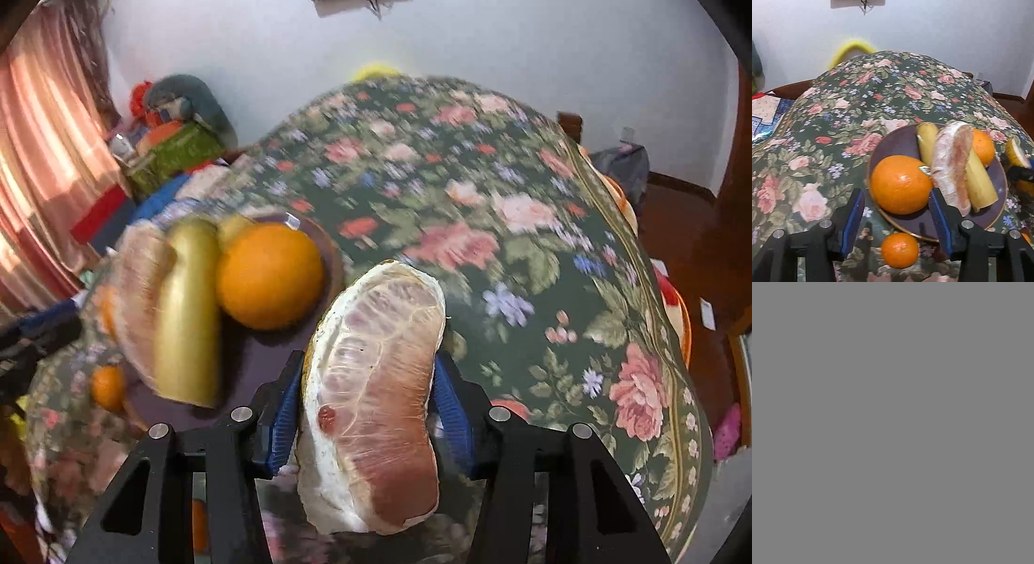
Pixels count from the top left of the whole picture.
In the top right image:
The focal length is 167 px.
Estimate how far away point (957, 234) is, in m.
0.070
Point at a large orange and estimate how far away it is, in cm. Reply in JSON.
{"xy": [901, 184], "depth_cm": 15.0}
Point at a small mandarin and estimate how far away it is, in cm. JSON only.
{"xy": [900, 250], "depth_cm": 13.0}
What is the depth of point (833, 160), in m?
0.229
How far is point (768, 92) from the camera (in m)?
0.669
